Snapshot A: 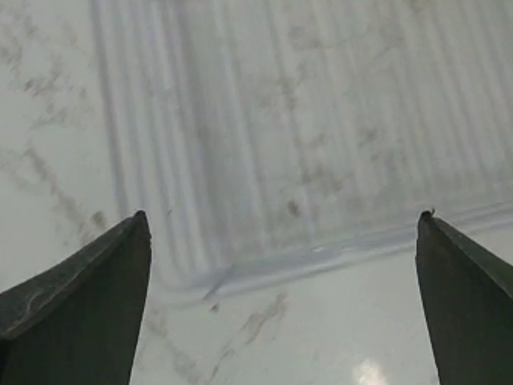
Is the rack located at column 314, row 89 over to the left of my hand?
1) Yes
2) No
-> 2) No
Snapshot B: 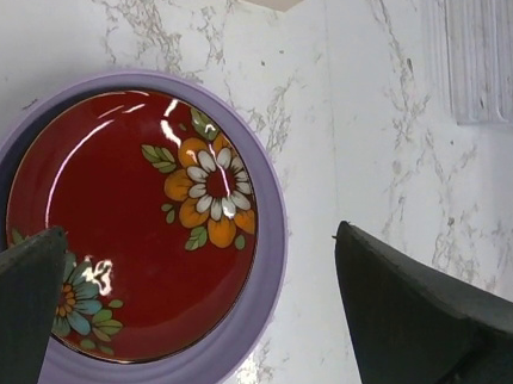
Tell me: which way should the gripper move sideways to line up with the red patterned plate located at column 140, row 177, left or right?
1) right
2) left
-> 2) left
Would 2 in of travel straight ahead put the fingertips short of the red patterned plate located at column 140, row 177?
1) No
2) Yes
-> 2) Yes
